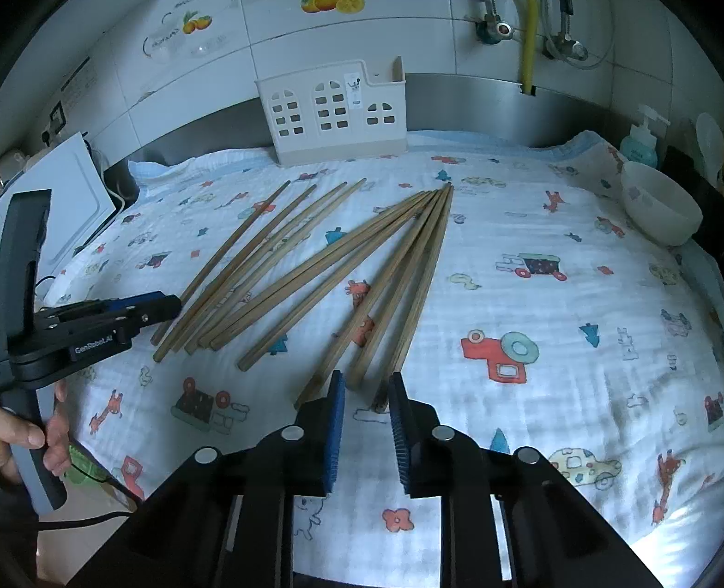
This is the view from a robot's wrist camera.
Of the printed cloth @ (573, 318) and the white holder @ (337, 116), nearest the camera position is the printed cloth.
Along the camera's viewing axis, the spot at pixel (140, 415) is 135 mm out.
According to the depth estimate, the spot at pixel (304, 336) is 168 mm from the camera.
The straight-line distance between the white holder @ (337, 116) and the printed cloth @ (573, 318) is 343 mm.
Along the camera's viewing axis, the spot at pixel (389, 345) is 156 mm out.
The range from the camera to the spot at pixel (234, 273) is 217 mm.
